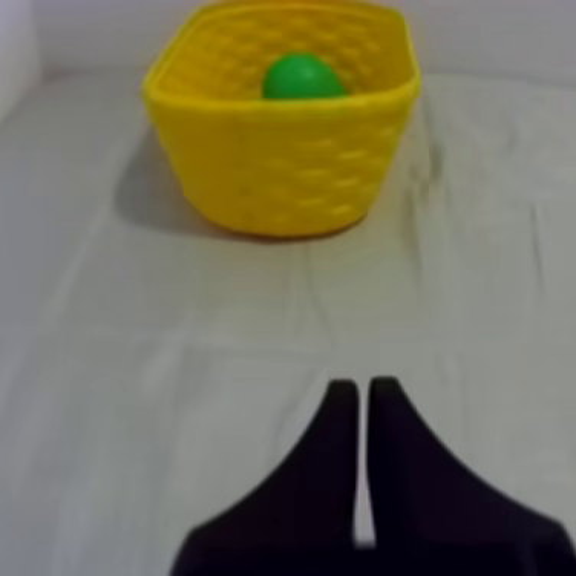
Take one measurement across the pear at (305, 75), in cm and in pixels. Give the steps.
Physical span: about 6.3 cm
Endpoints: (265, 75), (336, 75)
Span in pixels = 336 - 265 = 71 px
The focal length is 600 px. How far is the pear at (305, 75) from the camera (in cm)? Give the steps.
Distance = focal length * physical span / span in pixels = 600 * 6.3 / 71 = 53.2 cm
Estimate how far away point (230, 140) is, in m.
0.368
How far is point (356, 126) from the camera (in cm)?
37.0
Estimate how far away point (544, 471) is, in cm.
31.1
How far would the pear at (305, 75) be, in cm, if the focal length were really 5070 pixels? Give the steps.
Distance = focal length * physical span / span in pixels = 5070 * 6.3 / 71 = 449.9 cm
